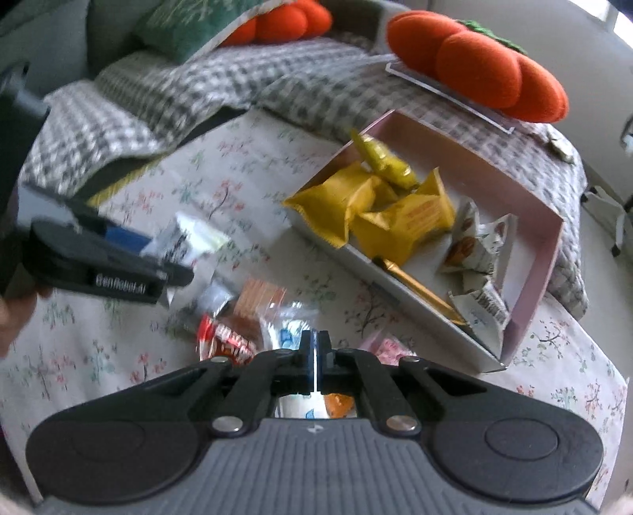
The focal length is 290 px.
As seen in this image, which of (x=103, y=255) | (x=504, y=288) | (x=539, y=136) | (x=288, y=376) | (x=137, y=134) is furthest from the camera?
(x=539, y=136)

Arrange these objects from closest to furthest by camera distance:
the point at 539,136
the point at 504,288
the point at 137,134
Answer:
the point at 504,288 → the point at 137,134 → the point at 539,136

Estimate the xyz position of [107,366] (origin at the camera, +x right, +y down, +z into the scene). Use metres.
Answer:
(-0.185, 0.087, 0.207)

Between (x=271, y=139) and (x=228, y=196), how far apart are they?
127mm

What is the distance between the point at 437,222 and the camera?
25.2 cm

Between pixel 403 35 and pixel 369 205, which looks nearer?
pixel 369 205

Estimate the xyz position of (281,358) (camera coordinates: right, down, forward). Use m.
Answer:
(-0.011, 0.029, 0.094)

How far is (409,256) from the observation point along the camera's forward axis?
10.26 inches

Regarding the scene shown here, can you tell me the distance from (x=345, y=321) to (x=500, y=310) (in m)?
0.138

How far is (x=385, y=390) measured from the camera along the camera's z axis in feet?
0.226

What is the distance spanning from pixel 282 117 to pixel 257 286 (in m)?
0.310

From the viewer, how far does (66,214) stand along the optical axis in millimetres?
143

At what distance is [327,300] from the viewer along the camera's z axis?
27.0cm

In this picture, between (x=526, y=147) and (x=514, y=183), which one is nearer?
(x=514, y=183)

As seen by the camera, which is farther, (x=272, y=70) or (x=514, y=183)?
(x=272, y=70)

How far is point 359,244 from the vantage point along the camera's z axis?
0.272m

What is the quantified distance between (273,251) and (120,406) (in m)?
0.243

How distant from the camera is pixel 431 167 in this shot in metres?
0.329

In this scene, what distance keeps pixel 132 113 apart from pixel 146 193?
0.788 ft

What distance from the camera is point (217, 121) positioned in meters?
0.392

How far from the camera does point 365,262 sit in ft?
0.793

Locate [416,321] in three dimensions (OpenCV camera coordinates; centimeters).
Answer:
(9.6, 4.8, 25.8)

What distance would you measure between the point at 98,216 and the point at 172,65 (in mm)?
424
